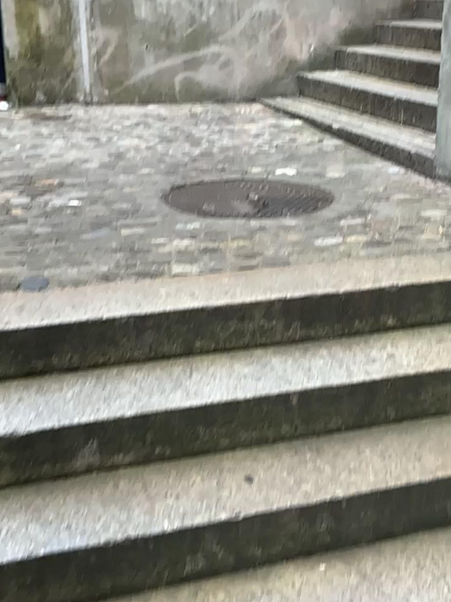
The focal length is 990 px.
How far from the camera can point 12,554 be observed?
2282 millimetres

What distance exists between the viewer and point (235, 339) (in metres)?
2.94

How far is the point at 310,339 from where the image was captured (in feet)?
9.77

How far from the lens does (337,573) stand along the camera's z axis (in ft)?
8.10

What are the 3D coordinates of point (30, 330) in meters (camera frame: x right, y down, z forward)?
(-0.54, 0.08, 2.83)

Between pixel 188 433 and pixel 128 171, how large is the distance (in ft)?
7.53

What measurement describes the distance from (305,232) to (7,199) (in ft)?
4.44

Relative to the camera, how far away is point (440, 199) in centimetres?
422

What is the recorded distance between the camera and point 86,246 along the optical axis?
11.7 ft

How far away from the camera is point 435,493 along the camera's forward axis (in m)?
2.59

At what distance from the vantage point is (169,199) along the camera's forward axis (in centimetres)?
421

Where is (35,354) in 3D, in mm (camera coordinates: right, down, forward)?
(-526, 144, 2827)

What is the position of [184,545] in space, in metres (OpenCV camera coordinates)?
(-0.09, 0.57, 2.38)

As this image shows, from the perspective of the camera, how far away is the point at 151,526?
94.2 inches
